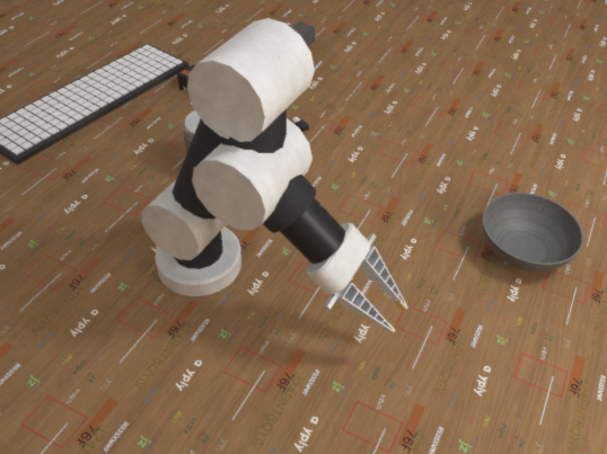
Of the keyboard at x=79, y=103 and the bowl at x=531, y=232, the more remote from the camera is the keyboard.
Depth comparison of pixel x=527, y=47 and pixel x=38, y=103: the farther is pixel x=527, y=47.
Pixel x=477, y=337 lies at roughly 0.940 m from the camera.
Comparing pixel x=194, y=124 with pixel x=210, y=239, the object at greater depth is pixel x=194, y=124.
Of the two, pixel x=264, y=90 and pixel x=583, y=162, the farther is pixel x=583, y=162.
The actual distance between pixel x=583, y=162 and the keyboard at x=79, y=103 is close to 1.011 m.
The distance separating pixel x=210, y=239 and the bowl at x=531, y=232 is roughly 0.551 m.
